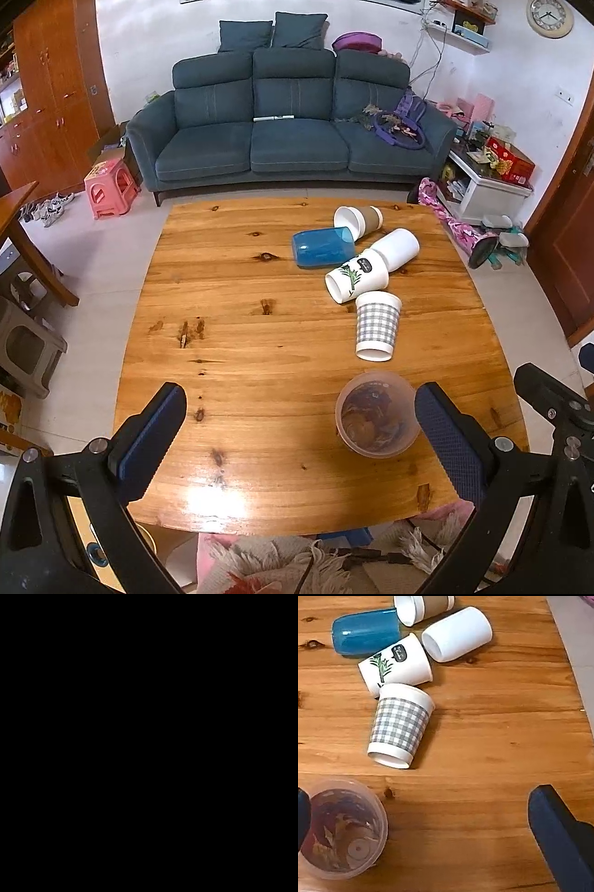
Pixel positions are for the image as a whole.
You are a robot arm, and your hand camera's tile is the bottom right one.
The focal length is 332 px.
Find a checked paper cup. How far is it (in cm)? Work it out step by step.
Position in the image: (400, 723)
Edge pixels: (391, 767), (410, 686)
Size in pixels = √((410 − 391)² + (767 − 686)²) = 83 px
Physical size ≈ 10.1 cm
Distance from the camera = focal length × physical size / size in pixels = 332 × 10.1 / 83 = 40.4 cm
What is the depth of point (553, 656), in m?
0.496
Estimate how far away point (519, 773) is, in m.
0.387
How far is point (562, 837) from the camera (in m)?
0.090
